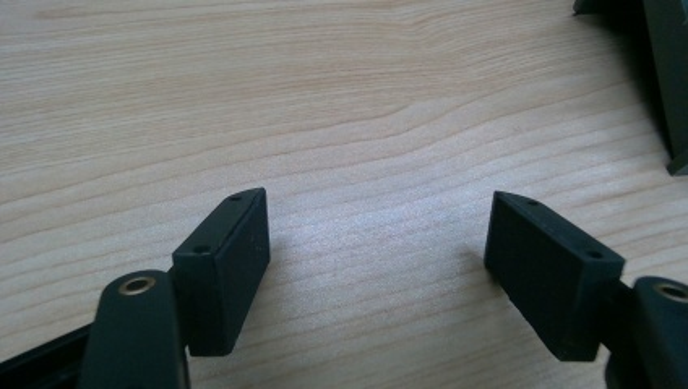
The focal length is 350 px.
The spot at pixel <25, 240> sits 112 millimeters from the camera.
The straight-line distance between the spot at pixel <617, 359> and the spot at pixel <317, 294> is 71 millimeters.
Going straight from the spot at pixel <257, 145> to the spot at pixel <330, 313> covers 66 millimeters.
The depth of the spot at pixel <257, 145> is 130 millimeters.
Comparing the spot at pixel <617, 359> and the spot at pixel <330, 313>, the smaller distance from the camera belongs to the spot at pixel <617, 359>.
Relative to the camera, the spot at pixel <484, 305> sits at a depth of 103 millimeters.
